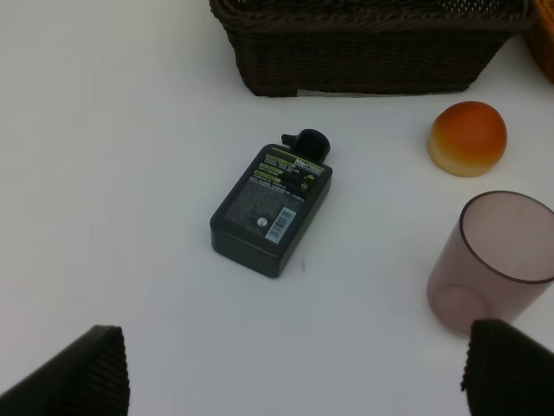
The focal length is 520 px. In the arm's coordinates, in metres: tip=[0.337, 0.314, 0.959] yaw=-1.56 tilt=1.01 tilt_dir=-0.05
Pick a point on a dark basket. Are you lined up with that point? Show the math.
Dark basket: at (368, 47)
Spot straight below the gripper: below the image
Offset right in the image ≈ 0.096 m
Offset up in the image ≈ 0.346 m
Image right, in the arm's axes = (cos(yaw), sin(yaw)) = (cos(-1.56), sin(-1.56)) = (0.011, -1.000)
Image up, in the arm's axes = (-sin(yaw), cos(yaw)) = (1.000, 0.011)
Move = offset right × image right + offset up × image up = 0.096 × (0.011, -1.000) + 0.346 × (1.000, 0.011) = (0.347, -0.092) m
Target = tip + move = (0.337, 0.314) + (0.347, -0.092) = (0.684, 0.222) m
Length of the move = √(0.347² + (-0.092)²) = 0.359 m
Lined up (within 0.02 m)? 0.359 ≥ 0.02, so no
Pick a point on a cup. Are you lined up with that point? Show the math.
Cup: at (512, 225)
Spot straight below the gripper: below the image
Offset right in the image ≈ 0.171 m
Offset up in the image ≈ 0.148 m
Image right, in the arm's axes = (cos(yaw), sin(yaw)) = (cos(-1.56), sin(-1.56)) = (0.011, -1.000)
Image up, in the arm's axes = (-sin(yaw), cos(yaw)) = (1.000, 0.011)
Move = offset right × image right + offset up × image up = 0.171 × (0.011, -1.000) + 0.148 × (1.000, 0.011) = (0.150, -0.169) m
Target = tip + move = (0.337, 0.314) + (0.150, -0.169) = (0.487, 0.145) m
Length of the move = √(0.150² + (-0.169)²) = 0.226 m
Lined up (within 0.02 m)? 0.226 ≥ 0.02, so no
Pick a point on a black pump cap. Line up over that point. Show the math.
Black pump cap: at (310, 143)
Spot straight below the gripper: below the image
Offset right in the image ≈ 0.046 m
Offset up in the image ≈ 0.265 m
Image right, in the arm's axes = (cos(yaw), sin(yaw)) = (cos(-1.56), sin(-1.56)) = (0.011, -1.000)
Image up, in the arm's axes = (-sin(yaw), cos(yaw)) = (1.000, 0.011)
Move = offset right × image right + offset up × image up = 0.046 × (0.011, -1.000) + 0.265 × (1.000, 0.011) = (0.266, -0.043) m
Target = tip + move = (0.337, 0.314) + (0.266, -0.043) = (0.603, 0.271) m
Length of the move = √(0.266² + (-0.043)²) = 0.269 m
Lined up already (within 0.02 m)? 0.269 ≥ 0.02, so no
